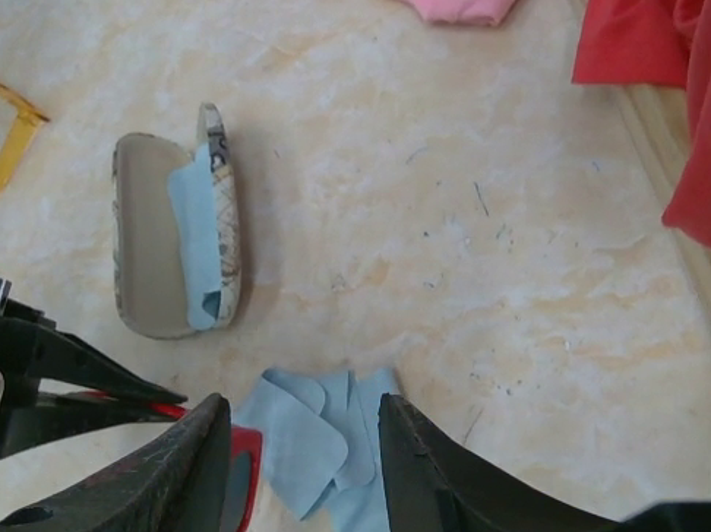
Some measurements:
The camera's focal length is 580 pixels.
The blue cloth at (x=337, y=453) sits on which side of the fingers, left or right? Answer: right
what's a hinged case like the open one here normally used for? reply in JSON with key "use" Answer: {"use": "storing and protecting eyeglasses"}
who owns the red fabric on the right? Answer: Can't tell from the photo.
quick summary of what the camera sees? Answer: A marbled beige surface with an open hard case, some fabric pieces in several colours, scattered dark bits and black gripper parts along the bottom and left.
